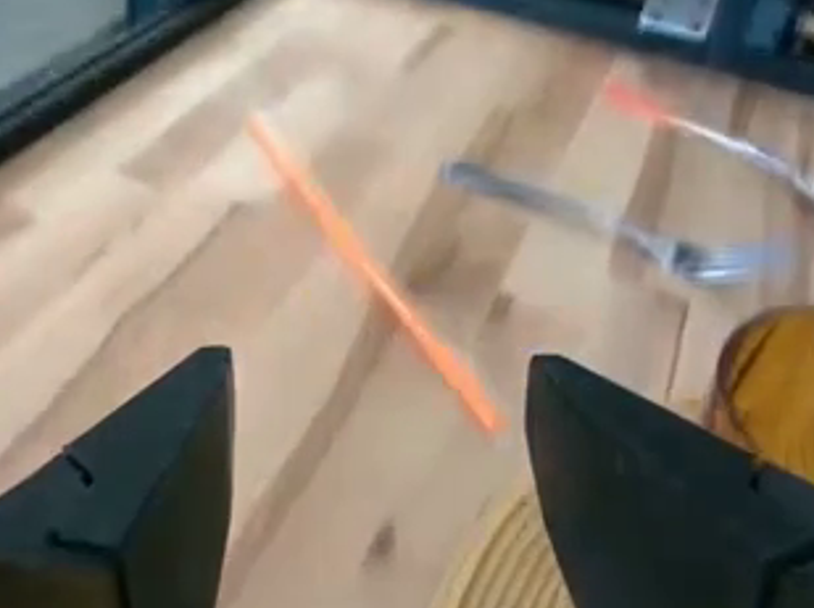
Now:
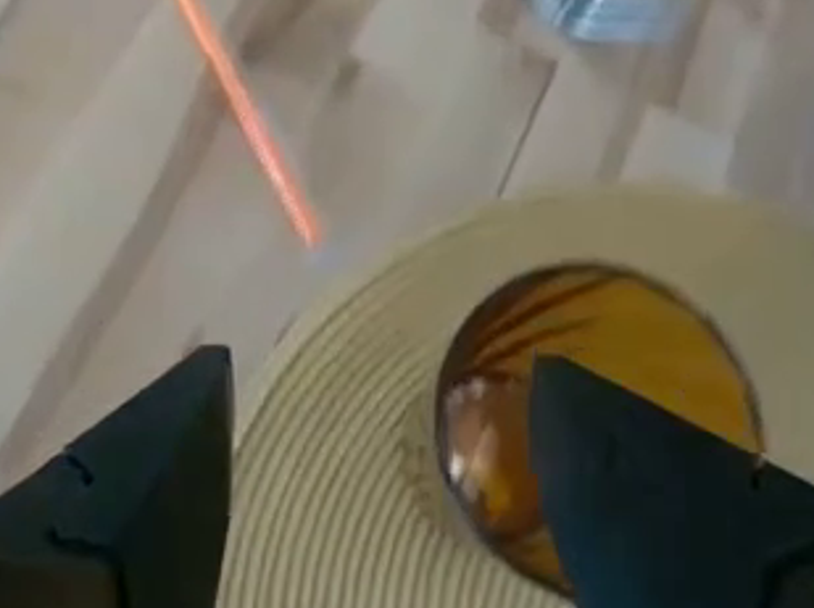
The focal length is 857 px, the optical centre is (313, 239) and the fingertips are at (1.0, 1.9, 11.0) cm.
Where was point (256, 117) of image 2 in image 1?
[427, 332]
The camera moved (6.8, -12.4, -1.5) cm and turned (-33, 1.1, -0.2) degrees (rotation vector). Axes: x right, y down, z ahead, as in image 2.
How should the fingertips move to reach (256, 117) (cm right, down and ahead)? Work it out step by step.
In image 1: (427, 332)
Lens distortion: small
With the camera's turn undone = (427, 332) rotated by (33, -1.1, 0.2) degrees = (422, -193)
Parallax in y = -193 - 117 = -310 px
Pixels from centre = -193 - 239 = -432 px
Depth = (focal length * move down - pixels from centre * move ahead) / parallax = (857 * (-12.4) - (-432) * (-1.5)) / (-310) = (-10626.8 - 648) / (-310) = -11274.8 / (-310) = 36.4 cm
Right of the camera = (x - centre x) * depth / focal length = (256 - 313) * 36.4 / 857 = -2.4 cm
Down from the camera = (y - centre y) * depth / focal length = (117 - 239) * 36.4 / 857 = -5.2 cm
From the fingertips = (right, down, depth) - fingertips = (-2.4, -5.2, 36.4) - (1.0, 1.9, 11.0) = (-3.4, -7.1, 25.4) cm
Would the fingertips close on that exact spot? no
